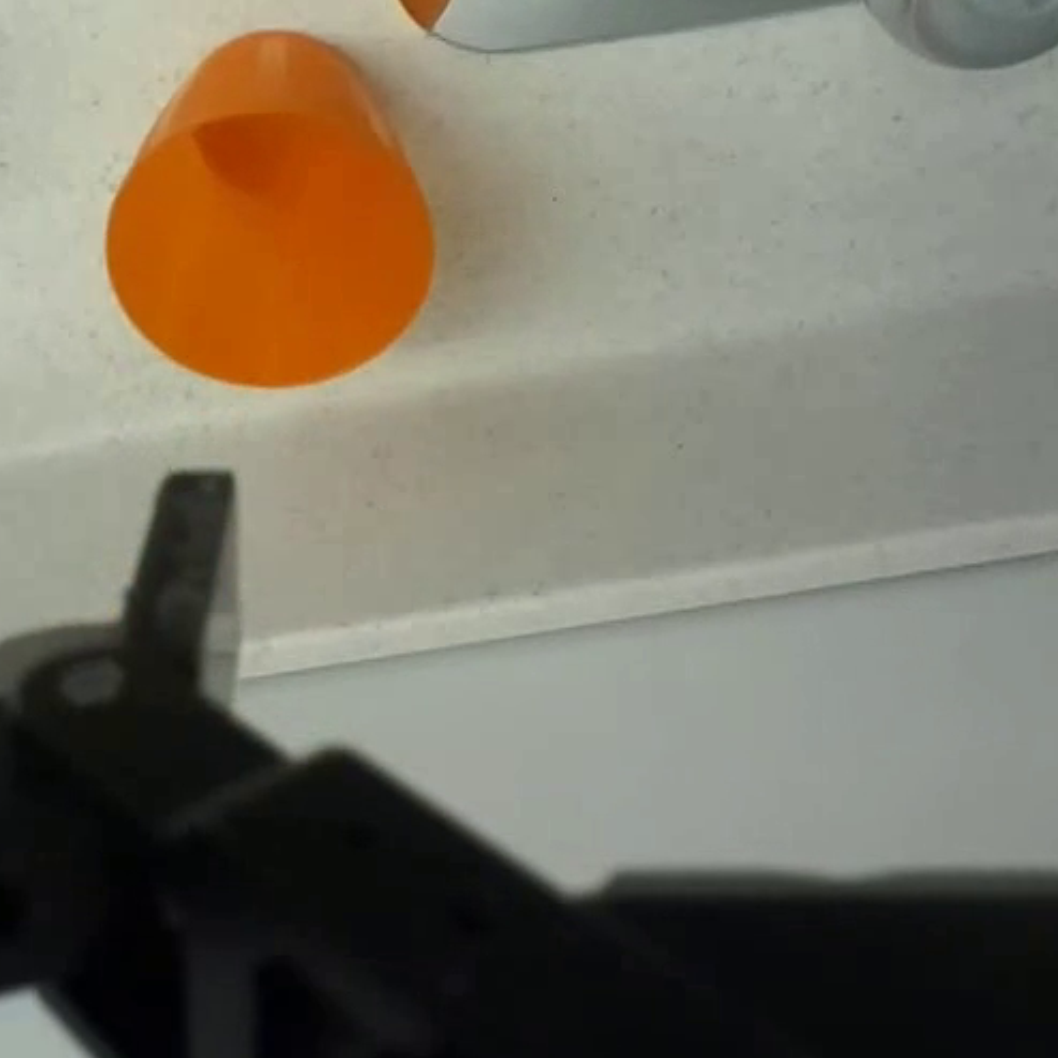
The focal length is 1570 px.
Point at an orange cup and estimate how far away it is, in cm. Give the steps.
Pixel: (270, 243)
Endpoints: (184, 86), (341, 373)
Size in pixels = √((341 - 184)² + (373 - 86)²) = 327 px
True size ≈ 8.1 cm
Depth = focal length · true size / size in pixels = 1570 · 8.1 / 327 = 38.9 cm
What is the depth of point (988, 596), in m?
0.40
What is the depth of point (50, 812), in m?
0.11
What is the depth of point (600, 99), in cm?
44.2
